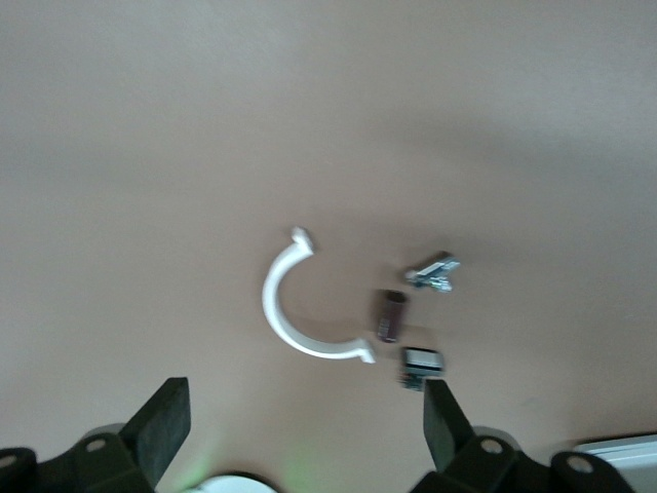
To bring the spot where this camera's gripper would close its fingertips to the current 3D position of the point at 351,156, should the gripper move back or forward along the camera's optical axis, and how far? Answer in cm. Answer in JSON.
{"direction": "forward", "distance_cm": 27.2}

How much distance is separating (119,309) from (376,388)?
0.37 meters

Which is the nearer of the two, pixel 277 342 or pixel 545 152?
pixel 545 152

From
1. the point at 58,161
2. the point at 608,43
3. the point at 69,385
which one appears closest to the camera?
the point at 608,43

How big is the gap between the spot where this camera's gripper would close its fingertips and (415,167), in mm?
330

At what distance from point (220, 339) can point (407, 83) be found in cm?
39.4

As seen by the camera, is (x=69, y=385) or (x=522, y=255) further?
(x=69, y=385)

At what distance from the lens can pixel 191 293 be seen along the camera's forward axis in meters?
0.51

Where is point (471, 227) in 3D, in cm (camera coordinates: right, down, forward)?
(16.3, -2.7, 46.3)

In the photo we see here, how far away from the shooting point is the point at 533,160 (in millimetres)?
429

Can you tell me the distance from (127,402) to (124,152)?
0.38m

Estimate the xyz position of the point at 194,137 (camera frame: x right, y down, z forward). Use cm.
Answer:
(-15.0, -12.4, 43.4)

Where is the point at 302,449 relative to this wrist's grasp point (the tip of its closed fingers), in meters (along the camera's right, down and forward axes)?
(-0.036, 0.247, 0.453)

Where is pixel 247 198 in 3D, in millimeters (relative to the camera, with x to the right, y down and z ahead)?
(-97, -60, 459)

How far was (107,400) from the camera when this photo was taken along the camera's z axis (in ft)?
1.95

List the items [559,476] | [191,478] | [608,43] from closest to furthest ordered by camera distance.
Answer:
[559,476] → [608,43] → [191,478]

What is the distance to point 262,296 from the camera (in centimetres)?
51.0

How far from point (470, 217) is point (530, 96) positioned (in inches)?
5.43

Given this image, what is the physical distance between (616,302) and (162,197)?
1.868 feet

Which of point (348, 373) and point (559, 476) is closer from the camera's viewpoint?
point (559, 476)

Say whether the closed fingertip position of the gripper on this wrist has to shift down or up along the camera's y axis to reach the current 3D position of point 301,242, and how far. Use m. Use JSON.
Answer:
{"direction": "up", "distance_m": 0.071}

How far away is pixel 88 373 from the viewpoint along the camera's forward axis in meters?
0.57

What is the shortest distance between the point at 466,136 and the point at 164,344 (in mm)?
468

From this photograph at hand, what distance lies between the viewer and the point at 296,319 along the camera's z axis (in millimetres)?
523

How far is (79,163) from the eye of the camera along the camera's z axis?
450 millimetres

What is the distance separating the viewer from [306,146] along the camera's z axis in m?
0.43

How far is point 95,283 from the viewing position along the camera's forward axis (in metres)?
0.51
